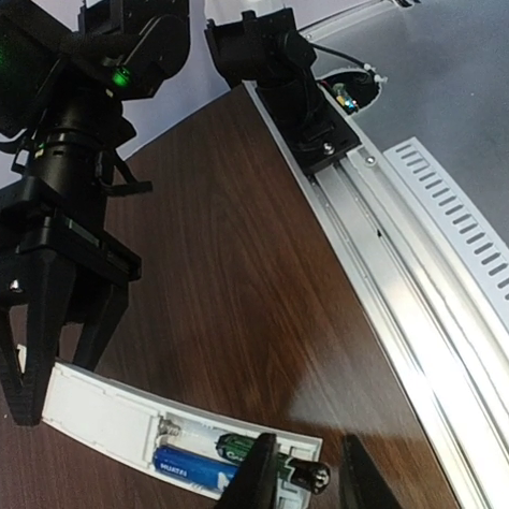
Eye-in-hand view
how far sideways is the blue battery from the tool tip
Measure in cm.
Answer: left by 4
Estimate the distance between the camera and the blue battery. Measure in cm. Just the number.
Answer: 11
